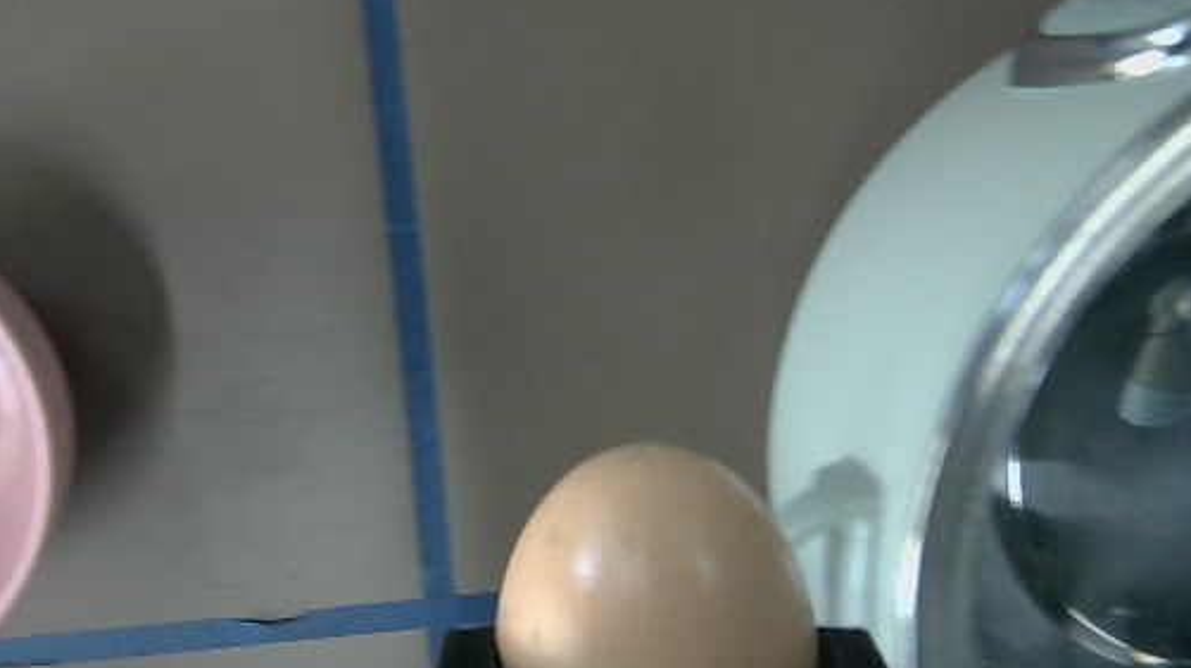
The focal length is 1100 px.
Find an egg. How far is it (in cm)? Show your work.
Position in the image: (654, 638)
Edge pixels: (500, 654), (814, 654)
Size in the image = 814 - 500 = 314 px
Real size ~ 4.2 cm
Distance = focal length * real size / size in the image = 1100 * 4.2 / 314 = 14.7 cm
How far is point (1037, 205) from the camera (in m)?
0.222
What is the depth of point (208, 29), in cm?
31.4
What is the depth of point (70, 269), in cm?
32.5
